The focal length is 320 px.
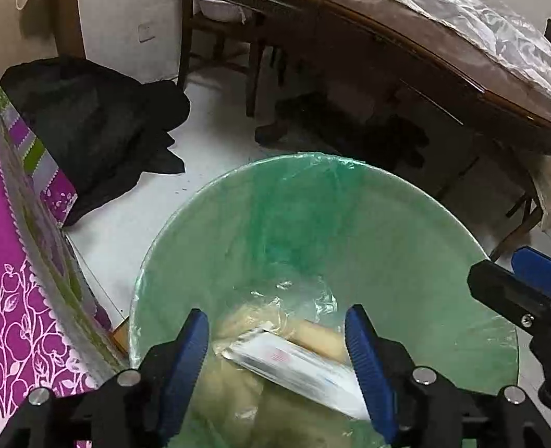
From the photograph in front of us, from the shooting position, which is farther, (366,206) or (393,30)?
(393,30)

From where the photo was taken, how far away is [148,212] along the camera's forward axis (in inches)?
41.38

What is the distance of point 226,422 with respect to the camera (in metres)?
0.22

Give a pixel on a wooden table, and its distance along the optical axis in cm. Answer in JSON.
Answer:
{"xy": [404, 39], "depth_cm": 39.8}

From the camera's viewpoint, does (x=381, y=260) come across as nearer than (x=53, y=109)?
Yes

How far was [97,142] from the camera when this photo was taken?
38.32 inches

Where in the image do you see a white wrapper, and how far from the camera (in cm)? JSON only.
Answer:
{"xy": [295, 369], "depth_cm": 23.5}

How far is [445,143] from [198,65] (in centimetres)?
132.3

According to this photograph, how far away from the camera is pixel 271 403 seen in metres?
0.24

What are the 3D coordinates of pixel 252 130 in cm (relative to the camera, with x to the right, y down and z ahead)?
(-10.1, -40.3, 133.8)

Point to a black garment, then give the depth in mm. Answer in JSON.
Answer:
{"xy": [93, 128], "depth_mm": 973}

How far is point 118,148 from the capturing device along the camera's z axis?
1.02m

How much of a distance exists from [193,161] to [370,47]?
35.22 inches

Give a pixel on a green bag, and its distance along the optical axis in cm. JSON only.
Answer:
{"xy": [182, 227], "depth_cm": 18.0}

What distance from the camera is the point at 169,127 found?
1277 millimetres

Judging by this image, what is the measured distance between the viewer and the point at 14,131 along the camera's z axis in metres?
0.45

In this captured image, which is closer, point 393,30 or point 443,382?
point 443,382

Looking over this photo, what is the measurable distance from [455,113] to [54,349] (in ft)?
1.73

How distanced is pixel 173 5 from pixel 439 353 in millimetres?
1611

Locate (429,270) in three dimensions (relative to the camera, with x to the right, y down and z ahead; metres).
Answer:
(0.128, 0.037, 0.241)

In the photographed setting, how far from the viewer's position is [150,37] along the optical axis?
1241mm
